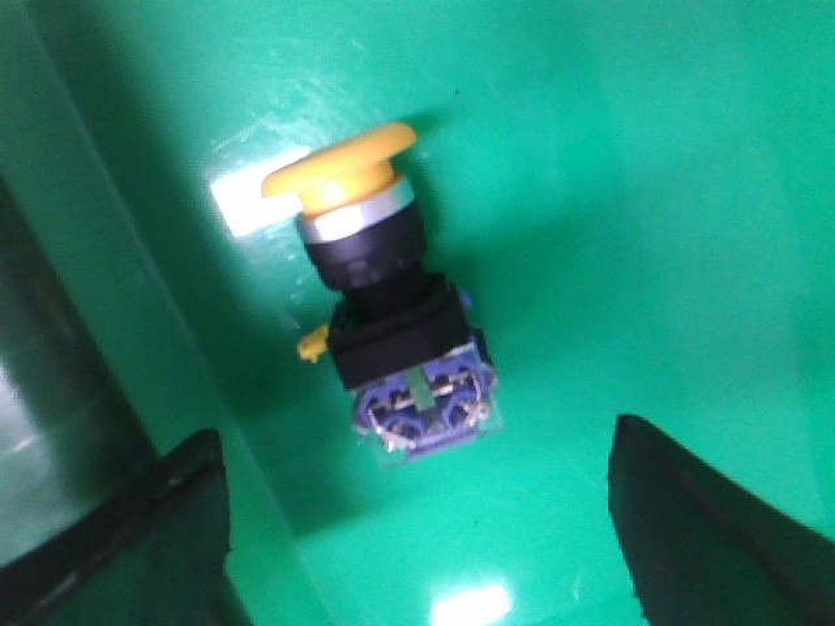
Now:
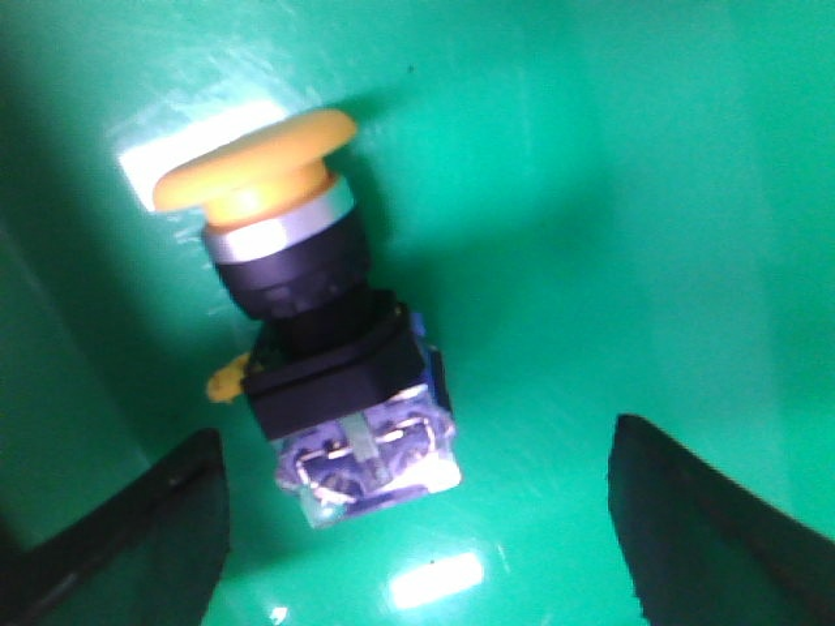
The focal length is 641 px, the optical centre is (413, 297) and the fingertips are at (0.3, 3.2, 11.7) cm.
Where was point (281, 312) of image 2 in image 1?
[358, 281]
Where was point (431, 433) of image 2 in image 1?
[478, 386]
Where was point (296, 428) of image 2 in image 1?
[369, 379]
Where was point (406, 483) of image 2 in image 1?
[457, 429]
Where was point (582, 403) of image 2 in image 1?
[605, 375]
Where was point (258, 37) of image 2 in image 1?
[336, 69]
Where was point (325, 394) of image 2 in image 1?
[392, 350]
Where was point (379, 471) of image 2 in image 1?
[434, 419]
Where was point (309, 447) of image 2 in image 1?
[379, 397]
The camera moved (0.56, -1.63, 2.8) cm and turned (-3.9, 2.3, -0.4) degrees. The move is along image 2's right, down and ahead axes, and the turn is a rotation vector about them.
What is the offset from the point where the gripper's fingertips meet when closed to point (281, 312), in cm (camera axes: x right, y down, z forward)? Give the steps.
Same point in image 1: (358, 281)
Lens distortion: small
Corrected for the turn = (358, 281) rotated by (3.9, -2.3, 0.4) degrees = (332, 237)
Disparity in y = 237 - 312 = -75 px
Pixels from centre = 237 - 297 = -60 px
Depth = (focal length * move down - pixels from centre * move ahead) / disparity = (641 * (-1.63) - (-60) * 2.8) / (-75) = (-1044.83 - (-168)) / (-75) = -876.83 / (-75) = 11.7 cm
Right of the camera = (x - centre x) * depth / focal length = (281 - 413) * 11.7 / 641 = -2.4 cm
Down from the camera = (y - centre y) * depth / focal length = (312 - 297) * 11.7 / 641 = 0.3 cm
From the fingertips = (right, down, depth) - fingertips = (-2.4, 0.3, 11.7) - (0.3, 3.2, 11.7) = (-2.7, -2.9, 0.0) cm
Between the fingers? no
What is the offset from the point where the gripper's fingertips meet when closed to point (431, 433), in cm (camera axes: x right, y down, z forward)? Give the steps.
Same point in image 1: (478, 386)
Lens distortion: small
Corrected for the turn = (478, 386) rotated by (3.9, -2.3, 0.4) degrees = (451, 342)
Disparity in y = 342 - 433 = -91 px
Pixels from centre = 342 - 297 = 45 px
Depth = (focal length * move down - pixels from centre * move ahead) / disparity = (641 * (-1.63) - 45 * 2.8) / (-91) = (-1044.83 - 126) / (-91) = -1170.83 / (-91) = 12.9 cm
Right of the camera = (x - centre x) * depth / focal length = (431 - 413) * 12.9 / 641 = 0.4 cm
Down from the camera = (y - centre y) * depth / focal length = (433 - 297) * 12.9 / 641 = 2.7 cm
From the fingertips = (right, down, depth) - fingertips = (0.4, 2.7, 12.9) - (0.3, 3.2, 11.7) = (0.1, -0.5, 1.2) cm
Between the fingers? maybe
